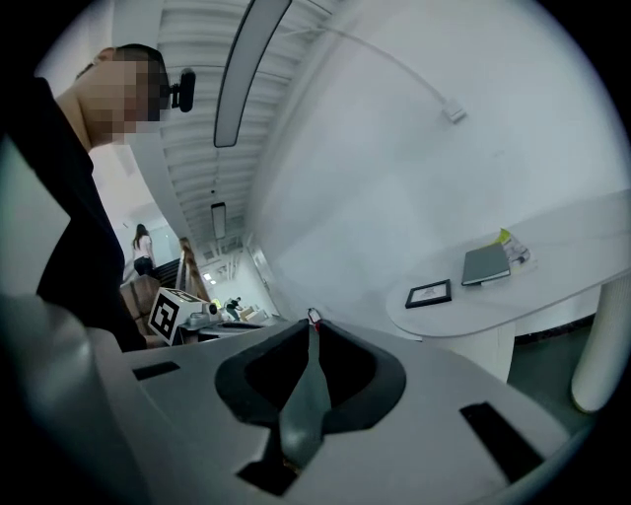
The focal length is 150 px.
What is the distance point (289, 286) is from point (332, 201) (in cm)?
181.1

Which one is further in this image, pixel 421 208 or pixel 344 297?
pixel 344 297

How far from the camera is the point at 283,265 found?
7.800 ft

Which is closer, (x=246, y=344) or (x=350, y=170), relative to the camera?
(x=246, y=344)

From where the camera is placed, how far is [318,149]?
1.056m

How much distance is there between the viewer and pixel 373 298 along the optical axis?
122.2 centimetres

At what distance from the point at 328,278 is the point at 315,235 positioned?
0.495 metres

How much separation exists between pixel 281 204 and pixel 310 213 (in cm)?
53.3

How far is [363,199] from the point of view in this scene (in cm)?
96.3

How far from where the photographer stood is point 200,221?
236.3 centimetres

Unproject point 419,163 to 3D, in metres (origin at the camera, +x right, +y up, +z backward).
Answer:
(0.543, 0.456, -0.620)

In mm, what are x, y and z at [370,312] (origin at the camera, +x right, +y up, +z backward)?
(517, -584, -1303)

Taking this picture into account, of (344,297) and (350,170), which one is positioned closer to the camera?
(350,170)

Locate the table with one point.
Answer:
(552, 277)

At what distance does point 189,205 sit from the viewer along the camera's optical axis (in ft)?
6.059

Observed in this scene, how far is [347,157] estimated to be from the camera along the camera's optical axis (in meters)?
0.916

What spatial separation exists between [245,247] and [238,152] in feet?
8.984

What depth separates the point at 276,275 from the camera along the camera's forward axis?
281.4cm
